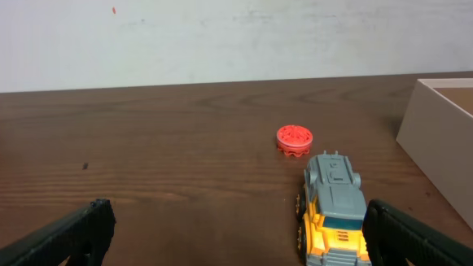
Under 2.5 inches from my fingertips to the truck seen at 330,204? no
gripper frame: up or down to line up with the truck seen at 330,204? down
